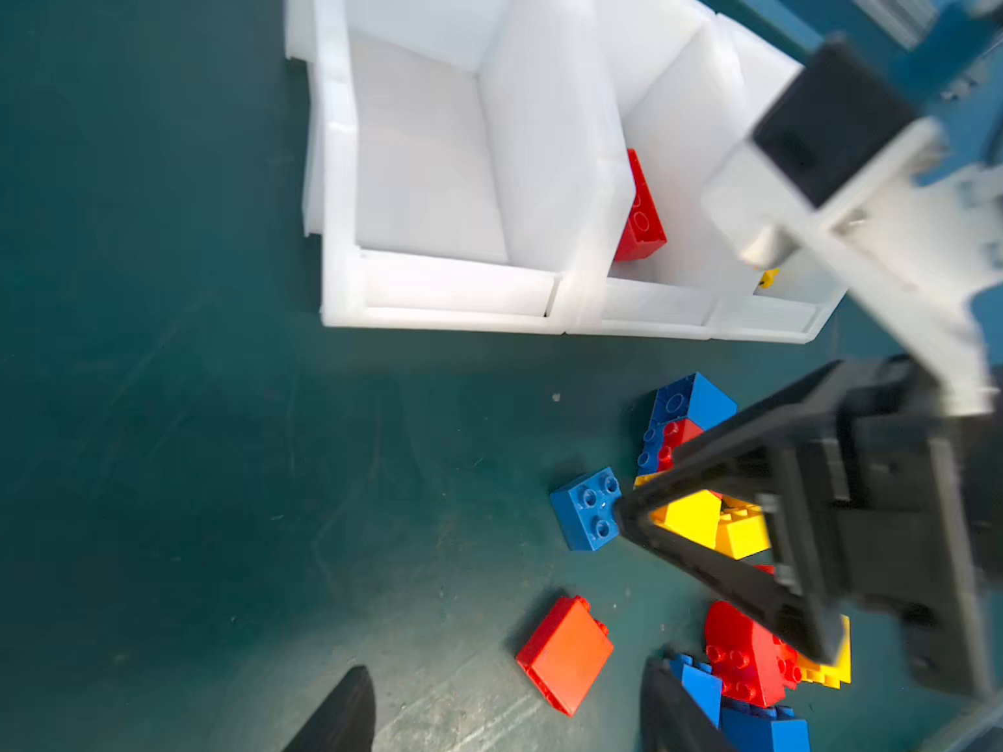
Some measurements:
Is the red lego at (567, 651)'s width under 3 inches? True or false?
true
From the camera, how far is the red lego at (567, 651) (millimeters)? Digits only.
207
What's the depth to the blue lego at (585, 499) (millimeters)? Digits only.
222
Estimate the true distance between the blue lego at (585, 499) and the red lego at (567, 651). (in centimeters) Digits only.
6.7
